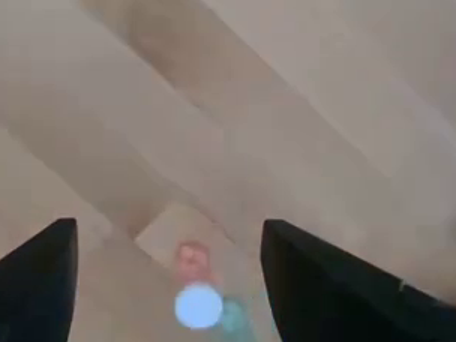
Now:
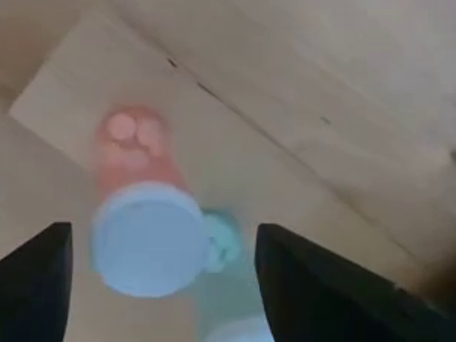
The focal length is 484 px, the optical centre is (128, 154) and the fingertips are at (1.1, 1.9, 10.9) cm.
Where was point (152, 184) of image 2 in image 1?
[200, 281]
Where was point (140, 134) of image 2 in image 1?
[195, 256]
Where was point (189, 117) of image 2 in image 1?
[219, 250]
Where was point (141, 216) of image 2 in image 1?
[198, 293]
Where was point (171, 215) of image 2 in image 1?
[208, 296]
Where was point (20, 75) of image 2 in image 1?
[142, 224]
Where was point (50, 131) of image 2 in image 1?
[152, 251]
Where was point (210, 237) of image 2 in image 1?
[227, 311]
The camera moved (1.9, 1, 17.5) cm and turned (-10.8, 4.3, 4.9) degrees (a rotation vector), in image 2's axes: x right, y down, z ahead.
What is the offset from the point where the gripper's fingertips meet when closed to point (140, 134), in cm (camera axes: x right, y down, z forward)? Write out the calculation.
Same point in image 1: (195, 256)
Lens distortion: small, but the shift is too small to rely on once the turn is undone
Depth by eye: about 14.6 cm
Right of the camera = (x - centre x) * depth / focal length = (140 - 128) * 14.6 / 484 = 0.4 cm
Down from the camera = (y - centre y) * depth / focal length = (134 - 154) * 14.6 / 484 = -0.6 cm
Offset = (right, down, depth) - fingertips = (0.4, -0.6, 14.6) - (1.1, 1.9, 10.9) = (-0.7, -2.5, 3.7) cm
Is that point where the fingertips would close? no
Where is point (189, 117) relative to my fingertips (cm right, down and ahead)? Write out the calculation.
Same point in image 1: (219, 250)
Lens distortion: small
Without the rotation = (219, 250) rotated by (10.8, -4.3, -4.9) degrees = (184, 151)
Shift in y = 151 - 117 = 34 px
Pixels from centre = 151 - 154 = -3 px
Depth = (focal length * move down - pixels from centre * move ahead) / shift = (484 * 1 - (-3) * 17.5) / 34 = (484 - (-52.5)) / 34 = 536.5 / 34 = 15.8 cm
Right of the camera = (x - centre x) * depth / focal length = (189 - 128) * 15.8 / 484 = 2.0 cm
Down from the camera = (y - centre y) * depth / focal length = (117 - 154) * 15.8 / 484 = -1.2 cm
Offset = (right, down, depth) - fingertips = (2.0, -1.2, 15.8) - (1.1, 1.9, 10.9) = (0.9, -3.1, 4.9) cm
Is that point where the fingertips would close? no
